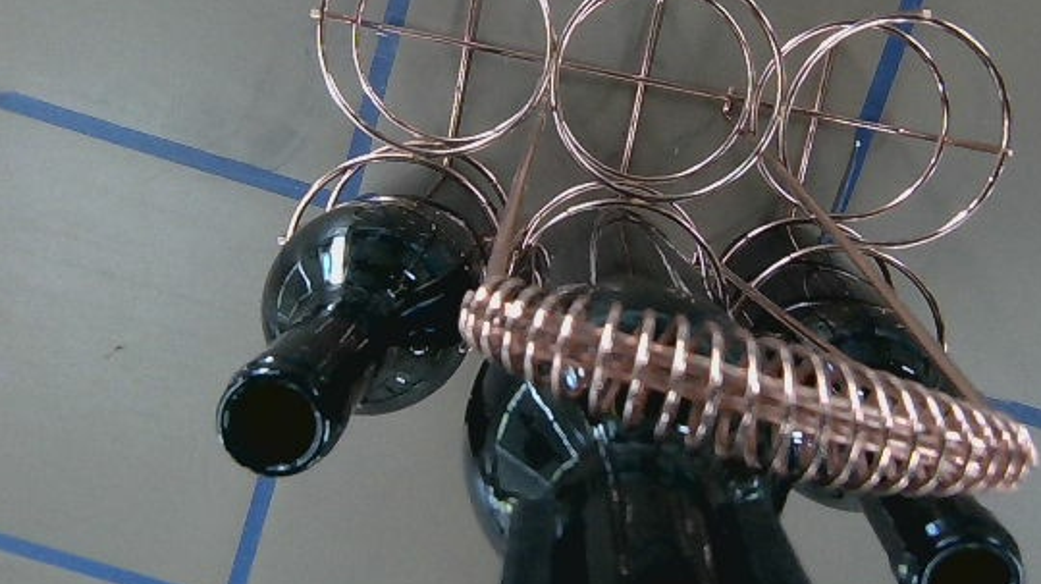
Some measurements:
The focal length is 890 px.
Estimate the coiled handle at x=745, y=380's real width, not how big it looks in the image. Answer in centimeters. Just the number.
2.0
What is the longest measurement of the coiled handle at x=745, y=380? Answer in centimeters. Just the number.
9.4
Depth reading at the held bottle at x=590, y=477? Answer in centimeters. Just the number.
14.9
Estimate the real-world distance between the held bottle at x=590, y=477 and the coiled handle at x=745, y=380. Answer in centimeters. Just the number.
3.2
